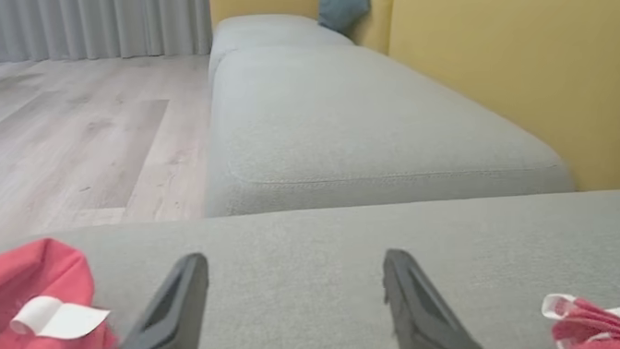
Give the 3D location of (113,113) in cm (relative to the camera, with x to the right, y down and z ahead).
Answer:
(-92.2, -28.6, 211.4)

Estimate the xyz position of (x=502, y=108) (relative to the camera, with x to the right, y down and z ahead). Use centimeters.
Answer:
(38.8, -13.1, 94.3)

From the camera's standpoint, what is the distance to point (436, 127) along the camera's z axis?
2.427 ft

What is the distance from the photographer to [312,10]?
9.019ft

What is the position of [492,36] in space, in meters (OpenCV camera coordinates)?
(0.382, -0.288, 0.996)

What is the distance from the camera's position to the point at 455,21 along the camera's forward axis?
1164 millimetres

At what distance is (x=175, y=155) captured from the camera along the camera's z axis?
5.346 ft

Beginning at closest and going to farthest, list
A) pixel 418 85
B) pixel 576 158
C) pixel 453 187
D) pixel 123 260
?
pixel 123 260 < pixel 453 187 < pixel 576 158 < pixel 418 85

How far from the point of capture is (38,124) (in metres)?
1.97

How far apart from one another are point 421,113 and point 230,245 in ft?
1.72

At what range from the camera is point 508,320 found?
291mm

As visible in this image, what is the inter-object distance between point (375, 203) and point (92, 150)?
136.2 centimetres

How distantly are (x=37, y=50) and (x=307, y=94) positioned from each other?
10.973 feet

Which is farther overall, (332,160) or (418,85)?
(418,85)

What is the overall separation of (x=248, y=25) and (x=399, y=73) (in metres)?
1.16

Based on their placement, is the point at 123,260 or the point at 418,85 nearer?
the point at 123,260

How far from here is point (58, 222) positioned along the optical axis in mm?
1162

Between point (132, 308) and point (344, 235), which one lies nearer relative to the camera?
point (132, 308)

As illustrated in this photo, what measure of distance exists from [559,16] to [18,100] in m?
2.47

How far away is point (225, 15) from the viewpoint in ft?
9.04

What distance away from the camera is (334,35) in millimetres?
1896

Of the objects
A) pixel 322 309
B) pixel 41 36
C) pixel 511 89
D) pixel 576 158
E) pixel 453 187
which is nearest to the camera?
pixel 322 309

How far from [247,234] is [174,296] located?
330 mm
